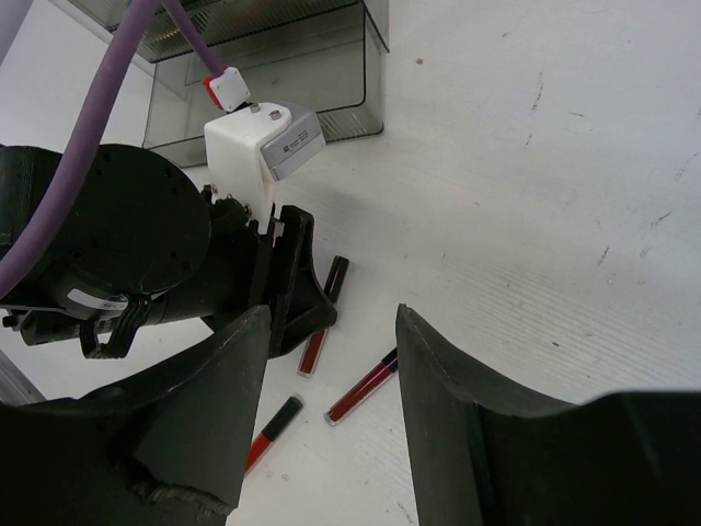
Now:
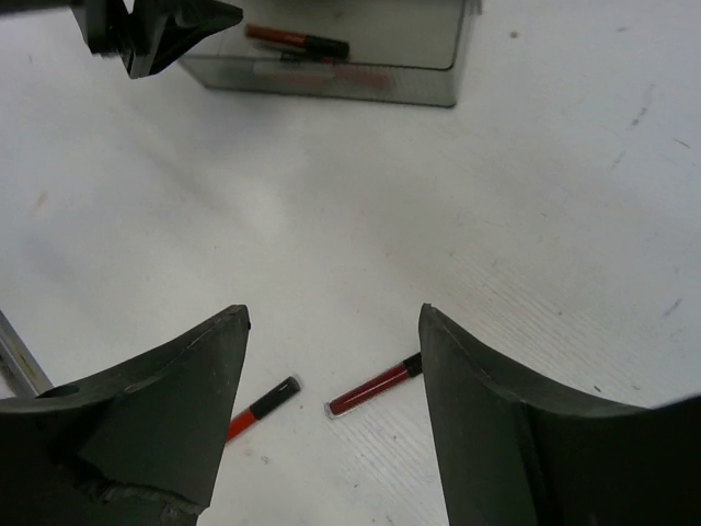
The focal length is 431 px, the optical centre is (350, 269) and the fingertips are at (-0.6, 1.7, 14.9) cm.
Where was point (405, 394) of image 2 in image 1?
[392, 389]
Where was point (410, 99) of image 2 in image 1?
[345, 135]
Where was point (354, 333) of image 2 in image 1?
[338, 345]
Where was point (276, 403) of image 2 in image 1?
[284, 423]
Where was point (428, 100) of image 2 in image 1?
[360, 131]
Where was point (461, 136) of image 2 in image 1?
[394, 155]
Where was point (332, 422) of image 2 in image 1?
[334, 429]
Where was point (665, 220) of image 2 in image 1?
[578, 183]
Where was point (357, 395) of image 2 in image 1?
[350, 398]
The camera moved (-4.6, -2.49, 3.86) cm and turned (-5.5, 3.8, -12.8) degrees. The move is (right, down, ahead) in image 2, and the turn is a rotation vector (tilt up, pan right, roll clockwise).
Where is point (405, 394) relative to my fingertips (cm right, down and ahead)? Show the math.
Same point in image 1: (392, 389)
Lens distortion: small
Corrected for the turn = (392, 389) rotated by (5.5, -3.8, 12.8) degrees = (341, 349)
Shift in x = 341 - 405 = -64 px
Pixels from centre = 341 - 350 = -9 px
Depth = (focal length * move right - pixels from centre * move ahead) / shift = (431 * (-4.6) - (-9) * 3.86) / (-64) = (-1982.6 - (-34.74)) / (-64) = -1947.86 / (-64) = 30.4 cm
Right of the camera = (x - centre x) * depth / focal length = (405 - 350) * 30.4 / 431 = 3.9 cm
Down from the camera = (y - centre y) * depth / focal length = (394 - 269) * 30.4 / 431 = 8.8 cm
From the fingertips = (right, down, depth) - fingertips = (3.9, 8.8, 30.4) - (-0.6, 1.7, 14.9) = (4.5, 7.1, 15.5) cm
Is that point where the fingertips would close? no
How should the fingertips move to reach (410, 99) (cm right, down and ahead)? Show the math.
Same point in image 1: (345, 135)
Lens distortion: small
Corrected for the turn = (345, 135) rotated by (5.5, -3.8, 12.8) degrees = (352, 87)
Shift in x = 352 - 410 = -58 px
Pixels from centre = 352 - 350 = 2 px
Depth = (focal length * move right - pixels from centre * move ahead) / shift = (431 * (-4.6) - 2 * 3.86) / (-58) = (-1982.6 - 7.72) / (-58) = -1990.32 / (-58) = 34.3 cm
Right of the camera ~ 4.8 cm
Down from the camera ~ -13.7 cm
From the fingertips = (right, down, depth) - fingertips = (4.8, -13.7, 34.3) - (-0.6, 1.7, 14.9) = (5.4, -15.4, 19.4) cm
Is that point where the fingertips would close? no
